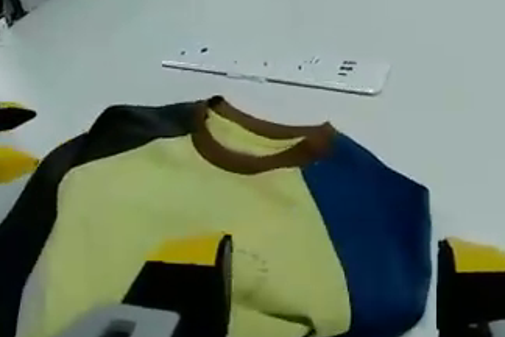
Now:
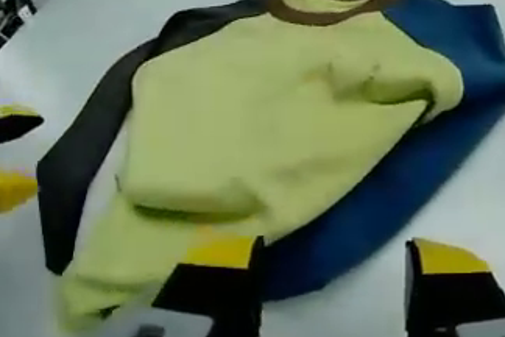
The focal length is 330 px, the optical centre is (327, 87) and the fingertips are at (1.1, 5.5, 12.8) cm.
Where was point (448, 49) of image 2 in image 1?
[353, 257]
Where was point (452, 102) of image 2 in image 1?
[338, 330]
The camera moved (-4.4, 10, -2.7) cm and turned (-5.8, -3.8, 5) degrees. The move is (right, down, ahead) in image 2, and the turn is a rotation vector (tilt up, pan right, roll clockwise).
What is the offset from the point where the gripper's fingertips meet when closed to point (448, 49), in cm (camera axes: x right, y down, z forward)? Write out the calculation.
Same point in image 1: (353, 257)
Lens distortion: too large to triangulate
Estimated depth ~ 21.5 cm
Right of the camera ~ 8.3 cm
Down from the camera ~ -2.6 cm
From the fingertips = (right, down, depth) - fingertips = (8.3, -2.6, 21.5) - (1.1, 5.5, 12.8) = (7.2, -8.1, 8.7) cm
Between the fingers? no
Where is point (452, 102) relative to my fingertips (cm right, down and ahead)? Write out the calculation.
Same point in image 1: (338, 330)
Lens distortion: too large to triangulate
Estimated depth ~ 17.3 cm
Right of the camera ~ 6.9 cm
Down from the camera ~ 0.8 cm
From the fingertips = (right, down, depth) - fingertips = (6.9, 0.8, 17.3) - (1.1, 5.5, 12.8) = (5.8, -4.7, 4.5) cm
Between the fingers? no
